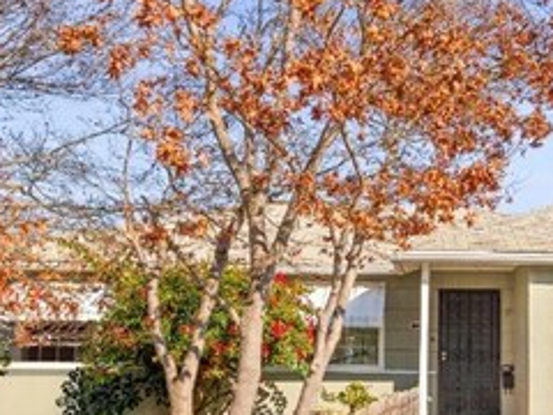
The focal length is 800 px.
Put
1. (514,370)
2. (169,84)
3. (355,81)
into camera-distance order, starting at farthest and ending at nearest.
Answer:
(514,370)
(169,84)
(355,81)

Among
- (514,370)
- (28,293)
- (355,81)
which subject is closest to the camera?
(355,81)

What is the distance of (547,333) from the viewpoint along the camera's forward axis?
11754mm

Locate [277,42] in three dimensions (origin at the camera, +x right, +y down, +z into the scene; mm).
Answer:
(39, -1454, 7275)

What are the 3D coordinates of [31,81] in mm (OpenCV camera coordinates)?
(-2590, -1328, 9145)

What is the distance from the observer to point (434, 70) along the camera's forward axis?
599 cm

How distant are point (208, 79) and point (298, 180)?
3.39ft

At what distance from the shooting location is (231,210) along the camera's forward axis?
7.64 meters

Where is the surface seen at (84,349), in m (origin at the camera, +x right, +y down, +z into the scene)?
(-2.69, 2.04, 11.70)

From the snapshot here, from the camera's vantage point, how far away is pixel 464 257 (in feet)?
39.3

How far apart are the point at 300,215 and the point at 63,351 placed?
799cm

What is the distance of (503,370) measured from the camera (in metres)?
13.4

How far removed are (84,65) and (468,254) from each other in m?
6.20

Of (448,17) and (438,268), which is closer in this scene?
(448,17)

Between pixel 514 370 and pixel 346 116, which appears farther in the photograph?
pixel 514 370

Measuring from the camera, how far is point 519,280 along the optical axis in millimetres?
12756

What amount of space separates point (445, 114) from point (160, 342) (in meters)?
3.19

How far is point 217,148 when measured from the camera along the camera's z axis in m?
7.50

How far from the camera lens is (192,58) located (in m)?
6.44

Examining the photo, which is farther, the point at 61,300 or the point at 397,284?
the point at 397,284

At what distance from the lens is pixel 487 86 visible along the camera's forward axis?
269 inches

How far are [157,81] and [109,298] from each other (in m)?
3.99

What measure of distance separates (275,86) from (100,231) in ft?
9.93
